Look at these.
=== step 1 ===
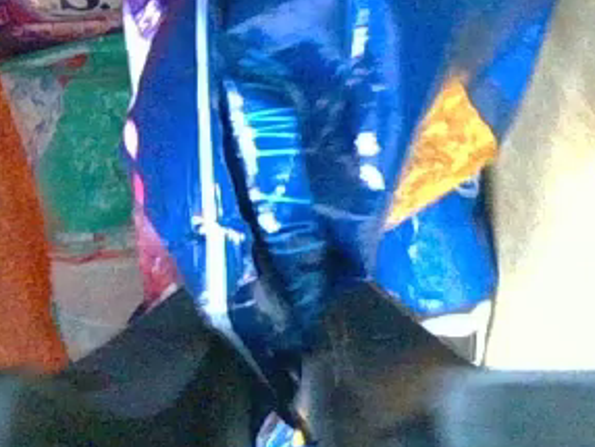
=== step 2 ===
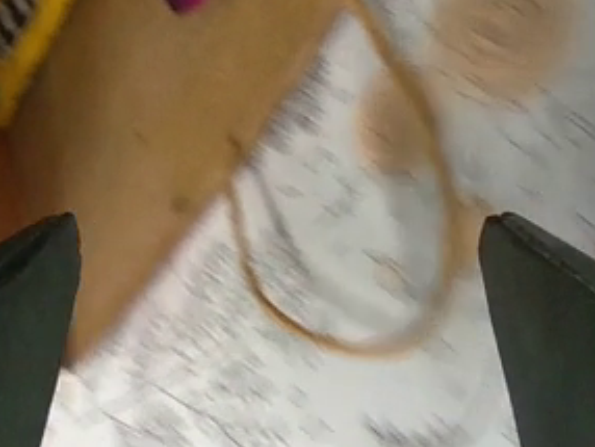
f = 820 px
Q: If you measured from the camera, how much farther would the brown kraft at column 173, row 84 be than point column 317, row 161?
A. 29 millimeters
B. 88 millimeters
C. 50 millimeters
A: C. 50 millimeters
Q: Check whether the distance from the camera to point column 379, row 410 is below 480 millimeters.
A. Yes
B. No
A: A. Yes
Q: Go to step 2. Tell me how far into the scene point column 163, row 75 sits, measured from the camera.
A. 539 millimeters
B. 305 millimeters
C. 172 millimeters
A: B. 305 millimeters
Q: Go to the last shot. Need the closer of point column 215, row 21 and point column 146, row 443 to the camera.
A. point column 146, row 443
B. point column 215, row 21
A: B. point column 215, row 21
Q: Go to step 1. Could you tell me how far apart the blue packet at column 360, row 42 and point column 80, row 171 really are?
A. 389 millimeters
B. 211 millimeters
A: B. 211 millimeters
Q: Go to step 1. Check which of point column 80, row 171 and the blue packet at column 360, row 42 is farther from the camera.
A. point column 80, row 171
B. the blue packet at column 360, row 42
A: A. point column 80, row 171
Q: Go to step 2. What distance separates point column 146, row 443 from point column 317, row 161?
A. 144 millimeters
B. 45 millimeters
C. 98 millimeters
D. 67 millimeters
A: A. 144 millimeters
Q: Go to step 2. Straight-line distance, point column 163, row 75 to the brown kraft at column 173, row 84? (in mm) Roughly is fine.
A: 8 millimeters
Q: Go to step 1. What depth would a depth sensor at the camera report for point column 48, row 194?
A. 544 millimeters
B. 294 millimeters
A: B. 294 millimeters
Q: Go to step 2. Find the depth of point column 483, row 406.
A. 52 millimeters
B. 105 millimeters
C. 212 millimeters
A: C. 212 millimeters
